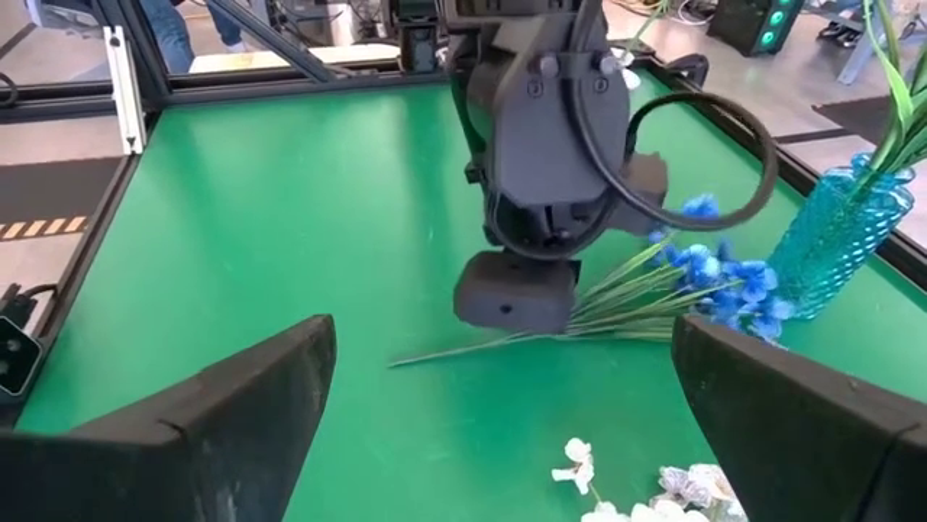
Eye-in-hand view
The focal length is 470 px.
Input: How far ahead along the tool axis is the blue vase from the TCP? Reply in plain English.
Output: The remaining forward travel before the fingers are even with the blue vase is 22.3 centimetres.
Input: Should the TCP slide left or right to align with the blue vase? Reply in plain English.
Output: Relative to the gripper, the blue vase is on the right.
